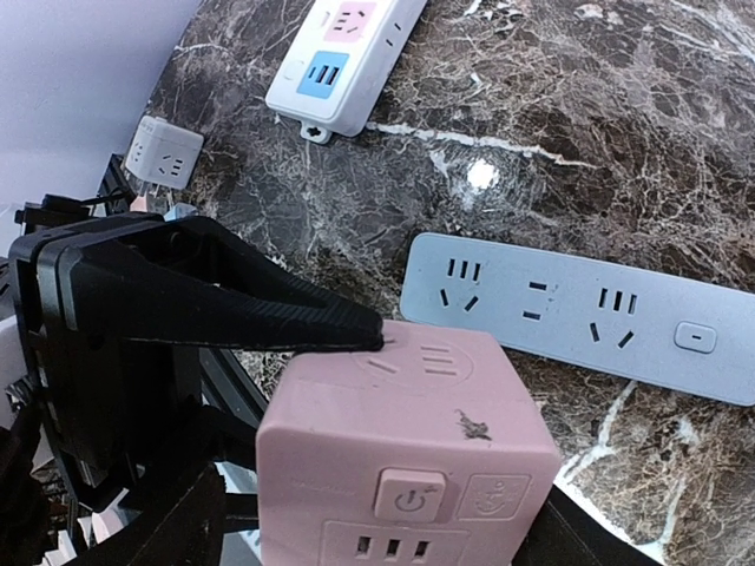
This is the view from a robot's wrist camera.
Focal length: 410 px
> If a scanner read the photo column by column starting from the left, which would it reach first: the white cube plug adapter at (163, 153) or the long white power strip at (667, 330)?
The white cube plug adapter.
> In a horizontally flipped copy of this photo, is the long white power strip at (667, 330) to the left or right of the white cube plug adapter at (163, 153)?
Left.
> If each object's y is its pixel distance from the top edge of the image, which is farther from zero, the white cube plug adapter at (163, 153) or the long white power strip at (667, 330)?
The long white power strip.
